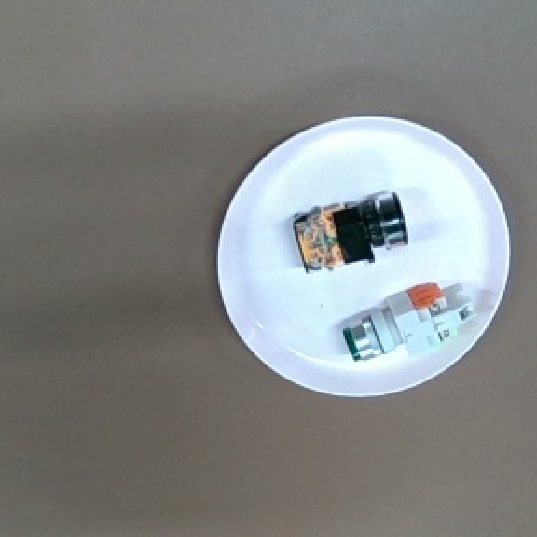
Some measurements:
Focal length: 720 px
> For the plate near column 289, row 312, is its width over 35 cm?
No.
